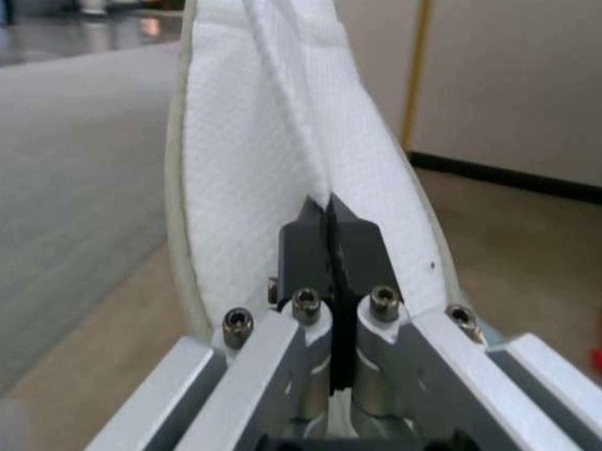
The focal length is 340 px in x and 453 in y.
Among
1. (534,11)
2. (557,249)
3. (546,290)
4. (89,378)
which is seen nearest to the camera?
(89,378)

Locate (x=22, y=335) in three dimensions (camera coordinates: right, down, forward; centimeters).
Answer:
(-53.8, 16.0, 62.7)

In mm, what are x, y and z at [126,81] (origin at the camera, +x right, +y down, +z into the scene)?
(-1180, -727, 2194)

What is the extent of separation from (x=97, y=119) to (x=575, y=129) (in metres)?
2.044

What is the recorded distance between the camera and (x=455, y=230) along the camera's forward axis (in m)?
1.023

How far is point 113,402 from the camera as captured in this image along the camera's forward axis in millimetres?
536

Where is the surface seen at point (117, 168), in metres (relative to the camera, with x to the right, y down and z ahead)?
(-0.677, -0.158, 1.202)

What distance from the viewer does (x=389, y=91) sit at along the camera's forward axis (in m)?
1.368

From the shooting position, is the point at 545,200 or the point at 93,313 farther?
the point at 545,200

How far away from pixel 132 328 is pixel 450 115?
1.258m

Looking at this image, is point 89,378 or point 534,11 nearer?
point 89,378

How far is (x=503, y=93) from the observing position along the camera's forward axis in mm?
1272

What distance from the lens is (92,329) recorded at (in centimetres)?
64.5

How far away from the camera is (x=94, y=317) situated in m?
0.670

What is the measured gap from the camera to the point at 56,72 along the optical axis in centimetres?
230.9

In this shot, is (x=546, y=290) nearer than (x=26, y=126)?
Yes

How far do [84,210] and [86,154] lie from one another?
0.411 meters

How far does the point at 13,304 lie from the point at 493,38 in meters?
1.561

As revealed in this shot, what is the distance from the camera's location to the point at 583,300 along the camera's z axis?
81.6 cm

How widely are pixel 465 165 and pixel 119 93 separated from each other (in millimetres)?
1918

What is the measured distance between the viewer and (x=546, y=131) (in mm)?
1265

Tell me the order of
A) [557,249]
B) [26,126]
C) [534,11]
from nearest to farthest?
[557,249]
[534,11]
[26,126]

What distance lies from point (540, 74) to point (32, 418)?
160.2 centimetres
